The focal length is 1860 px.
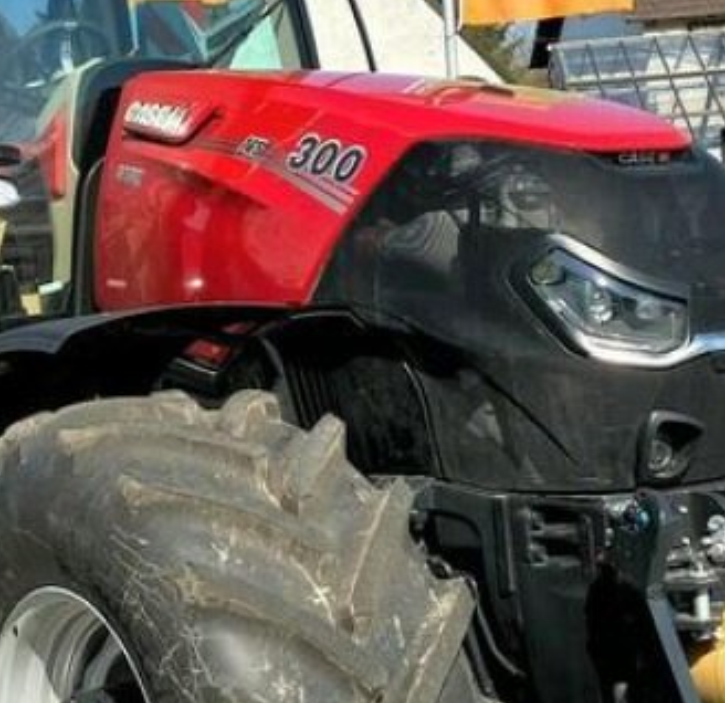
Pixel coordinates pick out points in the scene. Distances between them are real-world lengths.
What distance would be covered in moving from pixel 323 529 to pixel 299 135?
0.94 m

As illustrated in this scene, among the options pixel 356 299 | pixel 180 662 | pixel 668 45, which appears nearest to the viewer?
pixel 180 662

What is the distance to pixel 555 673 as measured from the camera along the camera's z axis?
306 cm

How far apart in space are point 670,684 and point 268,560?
66 cm

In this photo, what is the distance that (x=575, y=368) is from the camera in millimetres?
3090

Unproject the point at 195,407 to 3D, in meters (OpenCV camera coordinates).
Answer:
(-0.28, 0.10, 3.14)

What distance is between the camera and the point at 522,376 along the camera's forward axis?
311 centimetres

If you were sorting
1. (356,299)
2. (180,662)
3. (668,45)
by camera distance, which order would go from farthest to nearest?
(668,45)
(356,299)
(180,662)

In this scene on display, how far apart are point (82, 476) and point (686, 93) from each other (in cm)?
2797

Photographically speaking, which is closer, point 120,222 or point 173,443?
point 173,443

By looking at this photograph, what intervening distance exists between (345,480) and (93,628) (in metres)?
0.64

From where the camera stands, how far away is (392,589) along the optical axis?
2822 millimetres

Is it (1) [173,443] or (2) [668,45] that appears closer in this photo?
(1) [173,443]

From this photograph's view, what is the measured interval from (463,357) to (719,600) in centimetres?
58

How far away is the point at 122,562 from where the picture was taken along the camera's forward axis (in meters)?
2.90

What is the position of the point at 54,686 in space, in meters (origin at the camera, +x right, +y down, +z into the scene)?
(-0.56, 0.61, 3.35)

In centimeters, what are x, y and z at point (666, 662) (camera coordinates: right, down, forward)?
(47, 48, 290)

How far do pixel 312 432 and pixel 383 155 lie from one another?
1.96 feet

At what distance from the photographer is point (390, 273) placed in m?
3.23

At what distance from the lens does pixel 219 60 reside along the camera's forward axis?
4.30 meters

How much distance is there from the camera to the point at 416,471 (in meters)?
3.26

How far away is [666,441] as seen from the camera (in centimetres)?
314

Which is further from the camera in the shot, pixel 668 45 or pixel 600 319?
pixel 668 45
